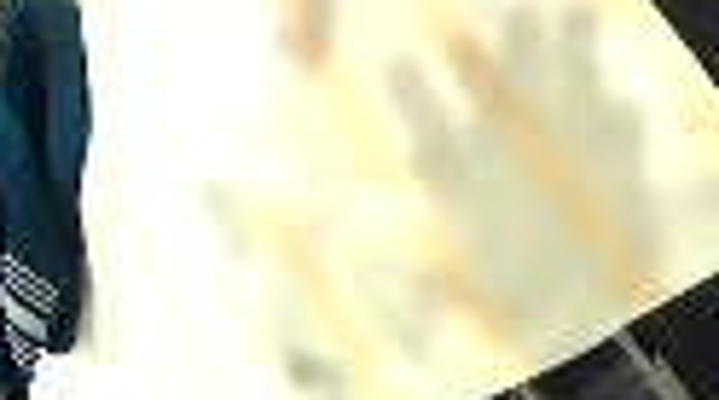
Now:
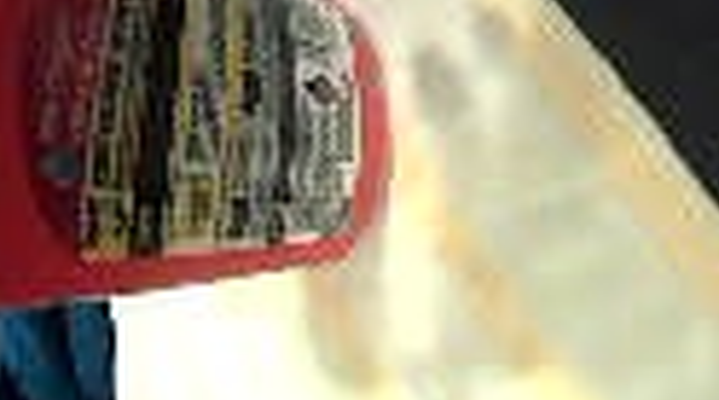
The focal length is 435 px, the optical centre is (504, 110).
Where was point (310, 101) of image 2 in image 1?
out of view
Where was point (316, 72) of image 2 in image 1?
out of view
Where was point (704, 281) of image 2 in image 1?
out of view
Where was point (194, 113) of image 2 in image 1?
out of view
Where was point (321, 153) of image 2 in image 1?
out of view
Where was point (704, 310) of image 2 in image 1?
out of view
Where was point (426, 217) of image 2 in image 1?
out of view
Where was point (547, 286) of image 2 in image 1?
out of view
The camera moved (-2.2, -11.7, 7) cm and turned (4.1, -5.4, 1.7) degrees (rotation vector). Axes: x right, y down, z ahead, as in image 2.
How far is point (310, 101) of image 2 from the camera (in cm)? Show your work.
Match in image 1: out of view, so can't triangulate
Estimated depth: about 12.7 cm
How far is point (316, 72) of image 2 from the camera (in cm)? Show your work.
Match in image 1: out of view, so can't triangulate
Estimated depth: about 13.3 cm
